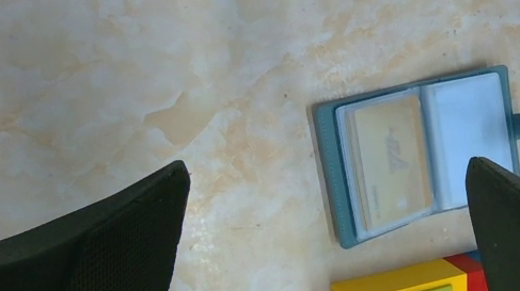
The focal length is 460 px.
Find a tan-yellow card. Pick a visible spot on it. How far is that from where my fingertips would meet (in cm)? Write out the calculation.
Where the fingertips would meet: at (330, 169), depth ~ 14.9 cm
Tan-yellow card: at (396, 190), depth ~ 33.3 cm
Ahead = object depth - fingertip depth = 33.3 - 14.9 = 18.4 cm
Right of the fingertips ~ 4.8 cm
Down from the fingertips ~ 3.9 cm
Straight-line distance = sqrt(ahead**2 + right**2 + down**2) = sqrt(18.4**2 + 4.8**2 + 3.9**2) = 19.4 cm
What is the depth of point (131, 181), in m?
0.280
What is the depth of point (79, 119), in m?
0.267
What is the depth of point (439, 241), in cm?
36.6
